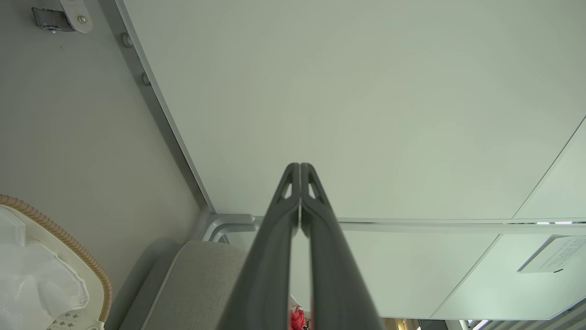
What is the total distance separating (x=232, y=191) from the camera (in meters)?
0.837

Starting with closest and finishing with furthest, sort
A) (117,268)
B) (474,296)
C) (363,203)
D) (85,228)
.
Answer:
(85,228) → (117,268) → (363,203) → (474,296)

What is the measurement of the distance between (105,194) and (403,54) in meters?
0.773

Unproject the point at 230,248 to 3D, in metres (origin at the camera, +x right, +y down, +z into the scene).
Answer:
(-0.190, 0.276, 0.661)

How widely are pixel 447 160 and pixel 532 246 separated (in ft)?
2.085

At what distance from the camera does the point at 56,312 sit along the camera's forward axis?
339 mm

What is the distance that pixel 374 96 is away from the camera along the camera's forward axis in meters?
0.558

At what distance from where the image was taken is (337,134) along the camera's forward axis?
0.643 m

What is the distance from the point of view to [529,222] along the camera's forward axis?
747 mm

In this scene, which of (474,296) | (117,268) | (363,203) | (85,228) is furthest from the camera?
(474,296)

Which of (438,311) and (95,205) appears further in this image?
(438,311)

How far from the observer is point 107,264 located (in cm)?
52.4

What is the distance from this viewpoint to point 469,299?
113.7 cm

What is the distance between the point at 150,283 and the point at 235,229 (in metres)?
0.410

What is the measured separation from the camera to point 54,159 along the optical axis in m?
0.415

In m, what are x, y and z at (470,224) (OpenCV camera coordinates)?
(0.638, 0.249, 0.781)

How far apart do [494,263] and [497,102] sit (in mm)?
817

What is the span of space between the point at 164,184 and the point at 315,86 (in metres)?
0.589

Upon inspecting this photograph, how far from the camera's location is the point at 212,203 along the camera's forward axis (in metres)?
0.892

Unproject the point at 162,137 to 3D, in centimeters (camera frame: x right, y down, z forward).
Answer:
(-43.7, -6.2, 73.2)

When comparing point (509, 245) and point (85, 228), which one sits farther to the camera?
point (509, 245)

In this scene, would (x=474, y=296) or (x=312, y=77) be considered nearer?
(x=312, y=77)

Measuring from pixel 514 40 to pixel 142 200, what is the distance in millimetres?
994
